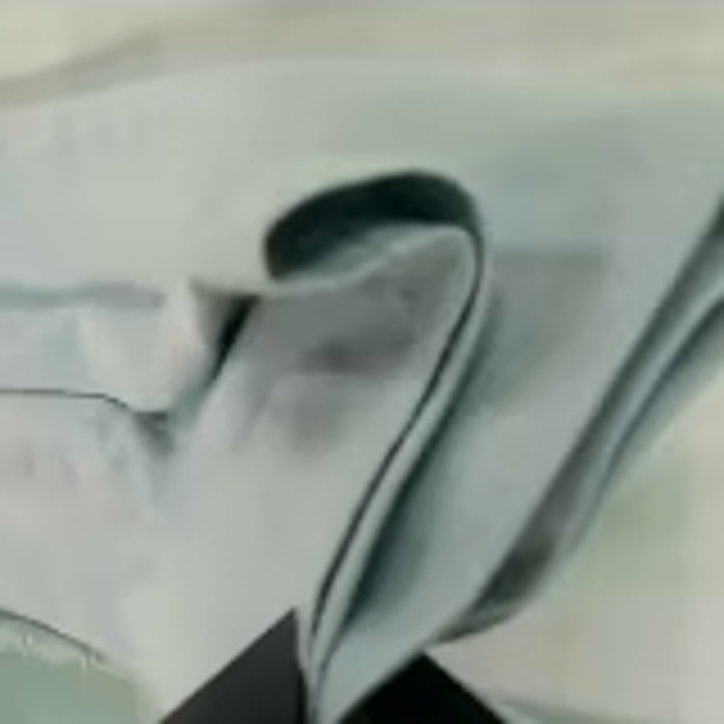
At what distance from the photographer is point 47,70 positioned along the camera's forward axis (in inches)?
14.29

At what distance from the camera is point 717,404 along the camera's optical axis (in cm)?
26.4

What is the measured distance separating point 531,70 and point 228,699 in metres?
0.195

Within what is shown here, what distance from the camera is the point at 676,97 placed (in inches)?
10.29

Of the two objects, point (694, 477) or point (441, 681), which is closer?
point (441, 681)

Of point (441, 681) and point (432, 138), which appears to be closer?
point (441, 681)

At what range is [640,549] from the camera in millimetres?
279

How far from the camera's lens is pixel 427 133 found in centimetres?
29.3

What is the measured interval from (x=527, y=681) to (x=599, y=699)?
2.1 cm

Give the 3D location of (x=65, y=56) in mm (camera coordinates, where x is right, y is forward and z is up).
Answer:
(-101, 358, 104)

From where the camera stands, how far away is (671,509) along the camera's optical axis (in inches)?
10.76

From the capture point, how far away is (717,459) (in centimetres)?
26.6

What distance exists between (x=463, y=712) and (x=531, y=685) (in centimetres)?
16.6

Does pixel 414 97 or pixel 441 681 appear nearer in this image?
pixel 441 681

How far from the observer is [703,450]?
26.7 cm

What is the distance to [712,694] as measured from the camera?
0.901 ft

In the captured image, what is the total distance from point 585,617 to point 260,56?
0.191m

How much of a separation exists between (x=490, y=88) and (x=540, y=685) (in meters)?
0.168

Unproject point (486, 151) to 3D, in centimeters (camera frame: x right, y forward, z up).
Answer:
(3.3, 28.6, 5.7)

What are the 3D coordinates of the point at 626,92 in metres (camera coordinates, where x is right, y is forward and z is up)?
(0.066, 0.268, 0.067)

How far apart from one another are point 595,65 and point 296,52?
9.1 centimetres
